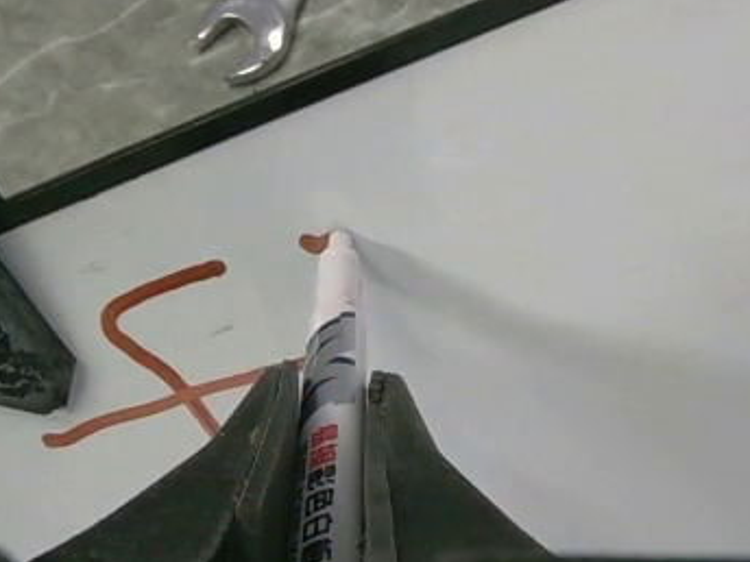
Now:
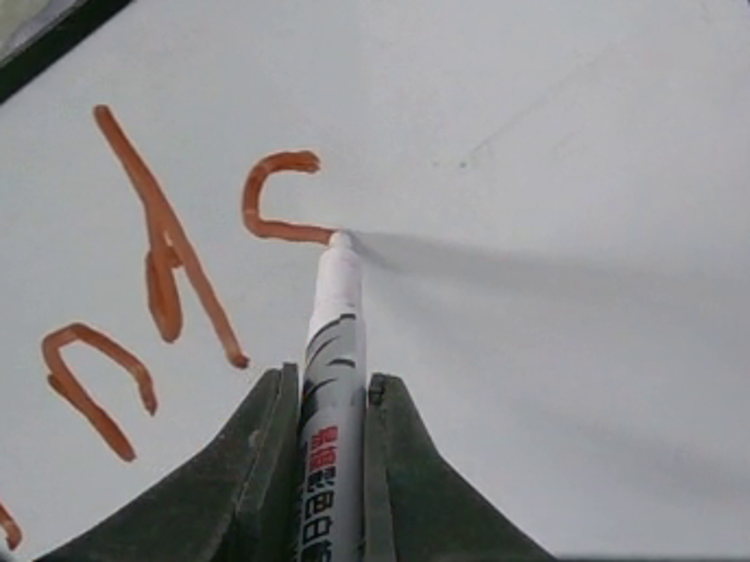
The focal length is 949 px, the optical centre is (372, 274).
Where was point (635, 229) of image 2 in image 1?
out of view
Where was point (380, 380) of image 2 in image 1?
on the gripper
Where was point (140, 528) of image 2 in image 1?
on the gripper
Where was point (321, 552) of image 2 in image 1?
on the gripper
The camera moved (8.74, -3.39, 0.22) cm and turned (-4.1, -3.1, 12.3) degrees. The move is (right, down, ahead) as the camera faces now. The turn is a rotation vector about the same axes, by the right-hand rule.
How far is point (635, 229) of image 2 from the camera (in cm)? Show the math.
Match in image 1: out of view, so can't triangulate
Depth ≈ 18.1 cm
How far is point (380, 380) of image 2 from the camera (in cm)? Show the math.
Match in image 1: it moves with the camera, so can't triangulate
Depth ≈ 13.9 cm
